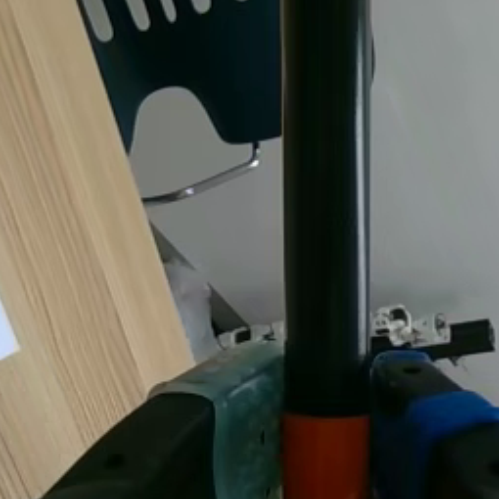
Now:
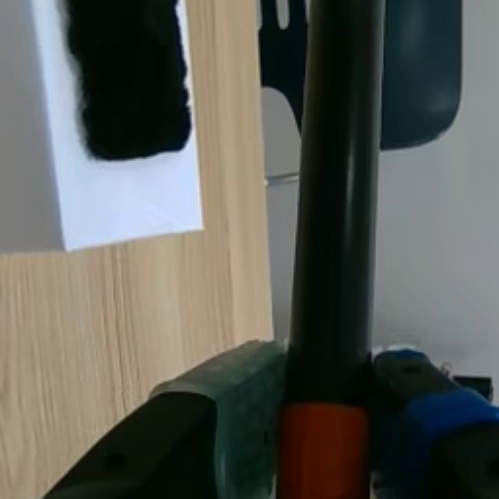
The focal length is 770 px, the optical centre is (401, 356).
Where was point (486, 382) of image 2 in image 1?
[484, 324]
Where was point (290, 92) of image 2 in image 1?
[196, 86]
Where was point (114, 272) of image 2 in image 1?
out of view
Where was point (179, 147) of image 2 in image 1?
out of view
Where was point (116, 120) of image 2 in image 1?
out of view
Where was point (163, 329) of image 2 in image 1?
[48, 431]
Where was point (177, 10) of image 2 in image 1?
out of view
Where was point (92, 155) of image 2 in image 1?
out of view
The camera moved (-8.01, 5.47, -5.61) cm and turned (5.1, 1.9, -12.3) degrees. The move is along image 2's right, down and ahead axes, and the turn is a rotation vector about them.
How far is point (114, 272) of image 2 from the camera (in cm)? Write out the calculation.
In image 1: out of view, so can't triangulate
Depth: about 45.0 cm
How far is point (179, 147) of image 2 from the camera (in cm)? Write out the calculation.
In image 1: out of view, so can't triangulate
Depth: about 35.2 cm
